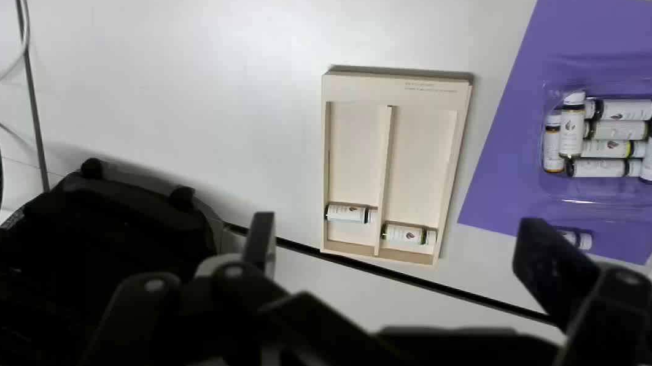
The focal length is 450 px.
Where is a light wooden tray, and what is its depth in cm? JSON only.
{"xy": [403, 87], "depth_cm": 56.5}
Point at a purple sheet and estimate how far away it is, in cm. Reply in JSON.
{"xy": [514, 148], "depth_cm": 59.4}
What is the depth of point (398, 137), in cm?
62.2
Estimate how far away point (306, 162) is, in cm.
67.5
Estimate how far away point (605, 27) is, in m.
0.51
